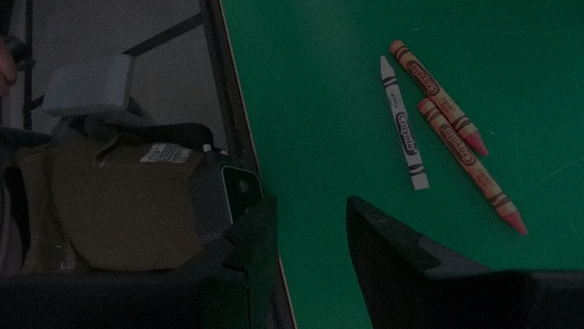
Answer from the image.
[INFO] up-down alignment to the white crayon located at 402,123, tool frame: up: 1.3 centimetres
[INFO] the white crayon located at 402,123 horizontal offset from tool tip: right: 6.1 centimetres
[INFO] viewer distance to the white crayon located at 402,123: 18.7 centimetres
